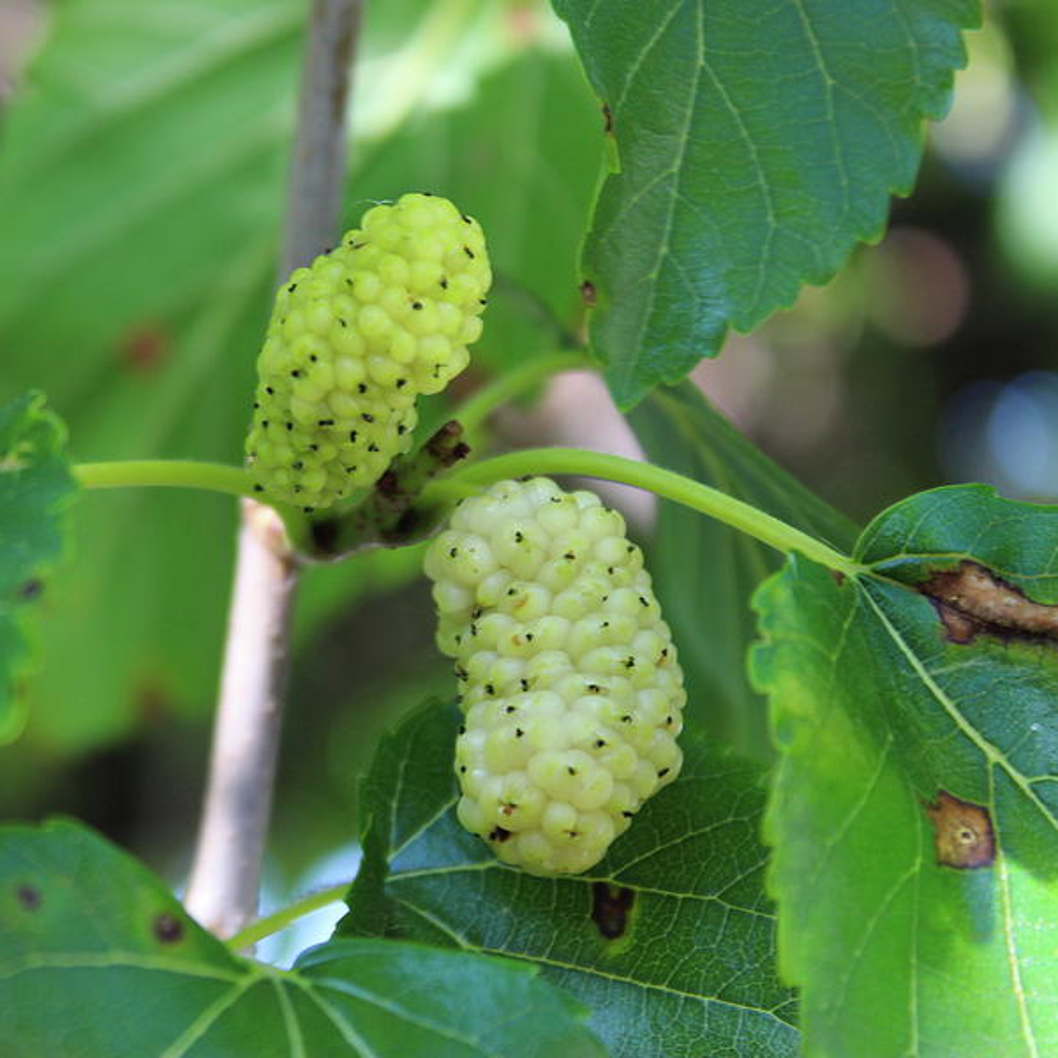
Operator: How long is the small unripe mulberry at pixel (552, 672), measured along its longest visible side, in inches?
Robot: Roughly 0.9 inches.
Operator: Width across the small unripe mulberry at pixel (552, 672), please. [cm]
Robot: My estimate is 1.2 centimeters.
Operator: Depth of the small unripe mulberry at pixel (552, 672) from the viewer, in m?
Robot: About 0.132 meters.
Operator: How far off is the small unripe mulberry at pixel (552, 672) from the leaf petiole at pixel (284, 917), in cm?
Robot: 2.6 centimeters or so.
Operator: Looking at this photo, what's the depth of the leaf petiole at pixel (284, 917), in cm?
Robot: Roughly 14.7 centimeters.
